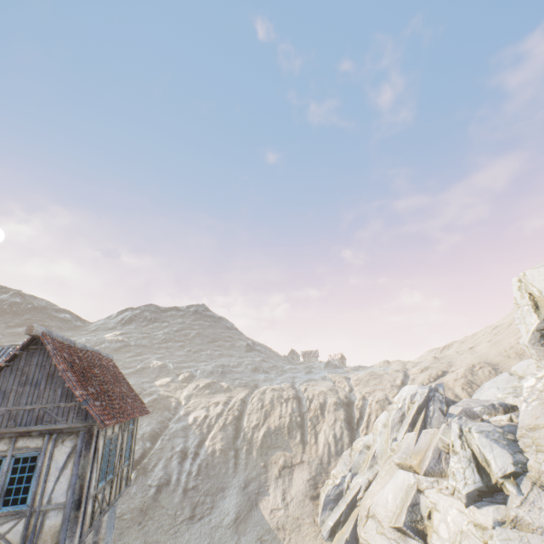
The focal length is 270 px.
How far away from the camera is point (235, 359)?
7888 centimetres

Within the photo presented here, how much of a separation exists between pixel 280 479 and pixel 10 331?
294 ft

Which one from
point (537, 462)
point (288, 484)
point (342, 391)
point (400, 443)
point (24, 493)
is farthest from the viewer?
point (342, 391)

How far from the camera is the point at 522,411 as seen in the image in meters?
20.2

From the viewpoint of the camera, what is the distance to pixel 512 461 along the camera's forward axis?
1728 cm

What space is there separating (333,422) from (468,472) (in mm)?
20398

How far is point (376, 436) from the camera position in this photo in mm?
30266

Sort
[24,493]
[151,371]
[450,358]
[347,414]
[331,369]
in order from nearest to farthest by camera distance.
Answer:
1. [24,493]
2. [347,414]
3. [450,358]
4. [151,371]
5. [331,369]

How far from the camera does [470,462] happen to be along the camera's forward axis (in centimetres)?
1877

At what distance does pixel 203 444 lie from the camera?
116 ft

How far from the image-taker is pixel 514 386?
86.6ft

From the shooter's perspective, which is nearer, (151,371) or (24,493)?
(24,493)

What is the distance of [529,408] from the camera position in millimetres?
19938

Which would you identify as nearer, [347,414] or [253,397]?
[347,414]

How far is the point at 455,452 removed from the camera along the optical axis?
20.0m

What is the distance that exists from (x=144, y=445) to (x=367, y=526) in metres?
27.2

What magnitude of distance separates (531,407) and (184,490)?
104 feet

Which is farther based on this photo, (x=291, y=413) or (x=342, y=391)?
(x=342, y=391)

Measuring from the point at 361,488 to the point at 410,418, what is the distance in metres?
7.83

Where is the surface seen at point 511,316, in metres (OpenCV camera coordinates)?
(52.37, 9.77, 59.53)

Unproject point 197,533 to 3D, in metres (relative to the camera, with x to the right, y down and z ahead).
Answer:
(-6.46, 22.70, 23.62)

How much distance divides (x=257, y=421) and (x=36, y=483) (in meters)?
36.0

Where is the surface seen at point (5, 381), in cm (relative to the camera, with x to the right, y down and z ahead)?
(-834, 342, 852)
